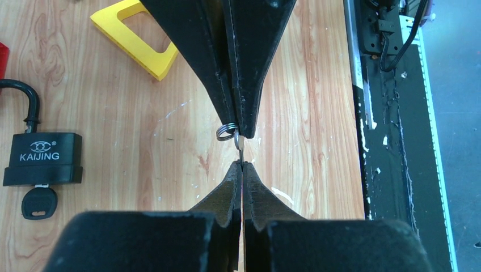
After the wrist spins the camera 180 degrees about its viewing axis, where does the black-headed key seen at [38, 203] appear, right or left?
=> Right.
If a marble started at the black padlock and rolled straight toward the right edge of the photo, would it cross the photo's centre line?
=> Yes.
